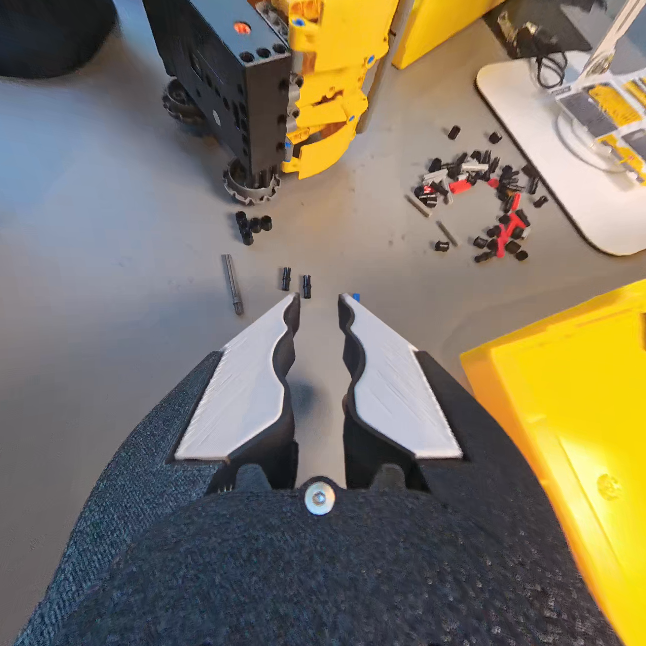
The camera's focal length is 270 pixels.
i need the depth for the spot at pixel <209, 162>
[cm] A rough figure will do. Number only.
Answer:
21
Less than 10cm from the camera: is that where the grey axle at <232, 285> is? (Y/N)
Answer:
N.
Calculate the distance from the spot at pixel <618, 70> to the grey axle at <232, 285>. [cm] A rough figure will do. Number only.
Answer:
48
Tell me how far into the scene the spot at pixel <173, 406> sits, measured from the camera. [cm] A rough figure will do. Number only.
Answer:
7
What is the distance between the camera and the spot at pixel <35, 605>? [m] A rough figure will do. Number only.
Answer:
0.13
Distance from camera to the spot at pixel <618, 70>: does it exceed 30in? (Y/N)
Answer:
N.
